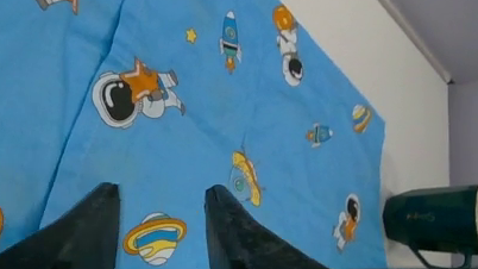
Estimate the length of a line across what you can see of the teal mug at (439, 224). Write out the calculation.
Real span ≈ 7.7 cm
Edges: (437, 188), (441, 252)
Span in the image = √((441 - 437)² + (252 - 188)²) = 64 px
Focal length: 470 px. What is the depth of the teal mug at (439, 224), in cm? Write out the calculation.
Depth = focal length · real span / span in the image = 470 · 7.7 / 64 = 56.5 cm
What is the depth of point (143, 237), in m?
0.322
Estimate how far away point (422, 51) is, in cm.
79.9
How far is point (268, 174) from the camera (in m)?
0.434
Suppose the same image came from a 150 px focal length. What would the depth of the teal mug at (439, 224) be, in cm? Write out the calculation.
Depth = focal length · real span / span in the image = 150 · 7.7 / 64 = 18.0 cm
